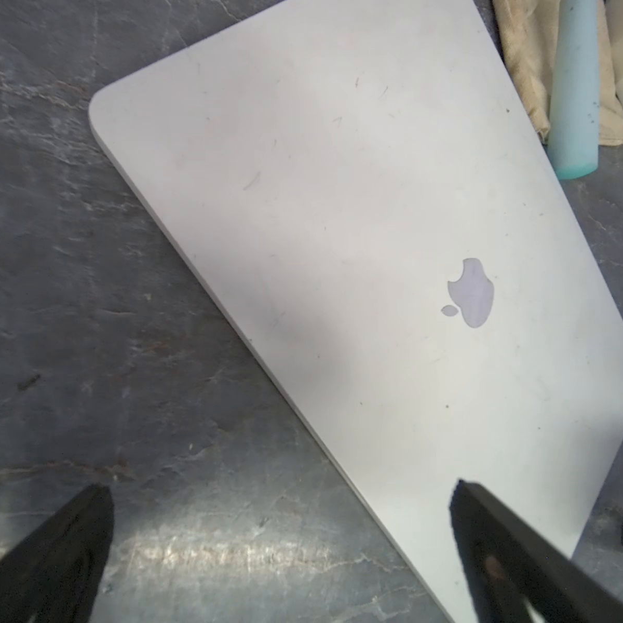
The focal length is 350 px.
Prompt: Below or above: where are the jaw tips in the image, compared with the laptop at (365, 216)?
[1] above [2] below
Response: 2

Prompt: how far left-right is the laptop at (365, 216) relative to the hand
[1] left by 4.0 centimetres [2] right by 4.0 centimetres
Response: 2

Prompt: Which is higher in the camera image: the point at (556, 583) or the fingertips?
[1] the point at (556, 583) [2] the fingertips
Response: 2

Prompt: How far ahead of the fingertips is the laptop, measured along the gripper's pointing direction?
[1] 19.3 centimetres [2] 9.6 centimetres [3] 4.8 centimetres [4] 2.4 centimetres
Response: 2

